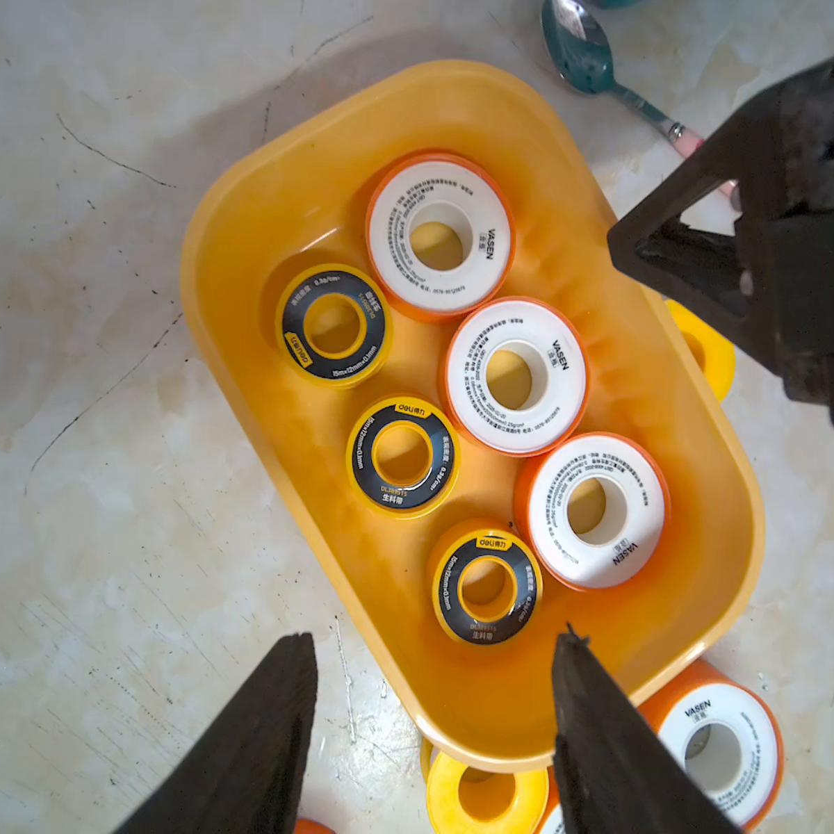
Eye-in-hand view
> If the orange-rimmed spools seen at (x=559, y=361) were knocked straight sideways toward the farther of the photo's left and right edges, which edge would it head for, left or right?
left
> Should someone behind the camera, looking the same way, grab the orange-rimmed spools seen at (x=559, y=361) with their right or left hand to avoid reaching across their body?
right
